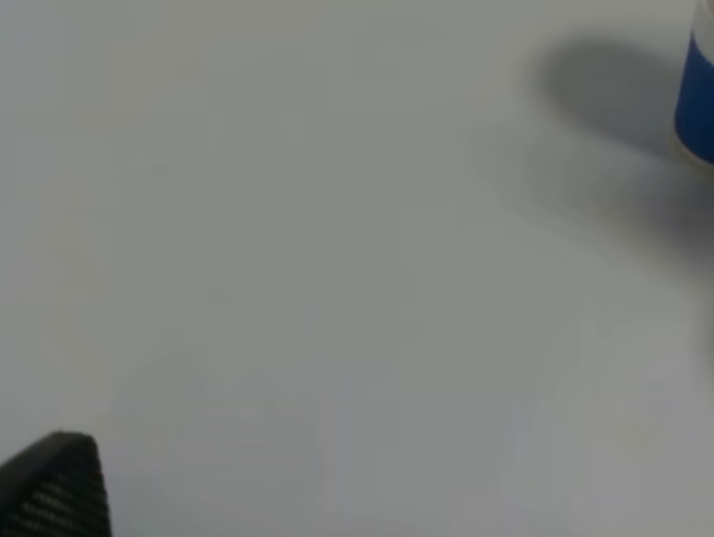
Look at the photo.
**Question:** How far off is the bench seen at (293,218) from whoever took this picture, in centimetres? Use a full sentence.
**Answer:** The range from the camera to the bench seen at (293,218) is 48.2 centimetres.

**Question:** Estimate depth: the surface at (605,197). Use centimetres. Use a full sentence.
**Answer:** Looking through the camera, the surface at (605,197) is about 48.4 centimetres away.

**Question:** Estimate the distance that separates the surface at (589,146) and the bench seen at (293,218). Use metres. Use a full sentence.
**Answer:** The distance separating the surface at (589,146) and the bench seen at (293,218) is roughly 0.172 metres.

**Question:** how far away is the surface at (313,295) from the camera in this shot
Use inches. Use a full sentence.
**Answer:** The depth of the surface at (313,295) is 17.6 inches.

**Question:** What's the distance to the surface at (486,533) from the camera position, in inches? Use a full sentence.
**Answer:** The range from the camera to the surface at (486,533) is 14.3 inches.

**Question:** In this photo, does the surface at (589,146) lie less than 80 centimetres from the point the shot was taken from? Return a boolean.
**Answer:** true

